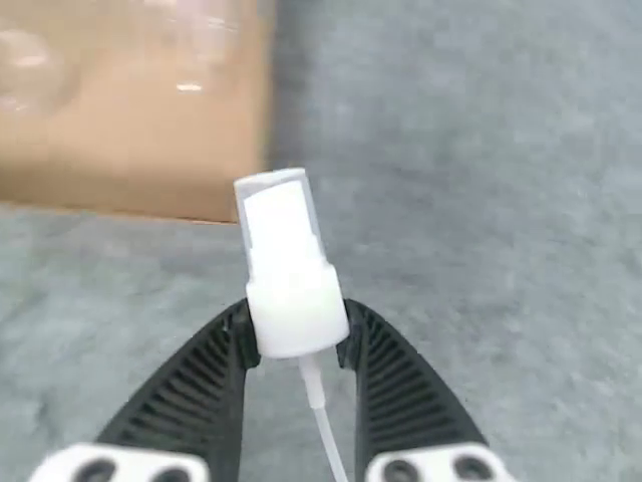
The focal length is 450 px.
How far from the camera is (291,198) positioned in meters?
0.12

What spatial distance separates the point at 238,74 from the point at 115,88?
0.184 feet

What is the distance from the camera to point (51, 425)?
21.0 cm

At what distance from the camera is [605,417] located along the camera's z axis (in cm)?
25.1

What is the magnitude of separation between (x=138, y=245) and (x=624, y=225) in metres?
0.25

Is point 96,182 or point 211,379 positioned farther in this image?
point 96,182

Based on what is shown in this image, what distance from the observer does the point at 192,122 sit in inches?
8.44

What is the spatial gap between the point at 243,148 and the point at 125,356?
0.11 metres

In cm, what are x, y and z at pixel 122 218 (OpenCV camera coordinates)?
(-9.7, -1.1, 21.3)

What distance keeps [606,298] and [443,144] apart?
0.409 ft

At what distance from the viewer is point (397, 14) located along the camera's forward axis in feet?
0.75

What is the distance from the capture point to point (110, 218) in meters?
0.21

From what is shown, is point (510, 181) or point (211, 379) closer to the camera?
point (211, 379)

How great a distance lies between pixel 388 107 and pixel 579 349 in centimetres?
16.6

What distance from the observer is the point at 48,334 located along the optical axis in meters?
0.21

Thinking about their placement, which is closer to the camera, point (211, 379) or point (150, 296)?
point (211, 379)

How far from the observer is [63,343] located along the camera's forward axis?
0.690 feet

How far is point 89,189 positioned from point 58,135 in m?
0.03

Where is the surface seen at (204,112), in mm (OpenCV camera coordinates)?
(-60, -61, 215)

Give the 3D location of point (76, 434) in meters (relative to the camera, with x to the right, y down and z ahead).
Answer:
(-0.119, 0.090, 0.212)

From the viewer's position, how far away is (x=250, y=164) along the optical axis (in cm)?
21.9
